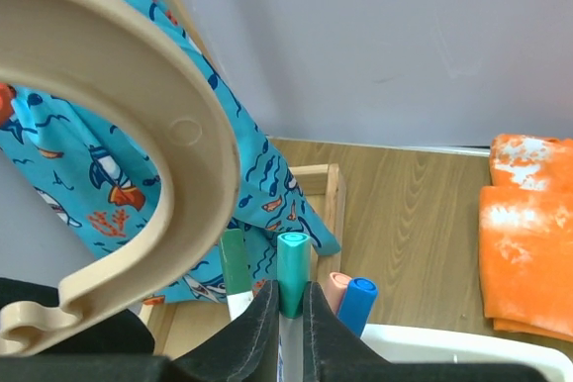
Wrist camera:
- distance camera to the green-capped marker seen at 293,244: 14.2 cm.
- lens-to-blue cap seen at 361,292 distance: 15.2 cm.
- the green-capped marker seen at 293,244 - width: 1.2 cm.
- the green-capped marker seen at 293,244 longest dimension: 3.3 cm.
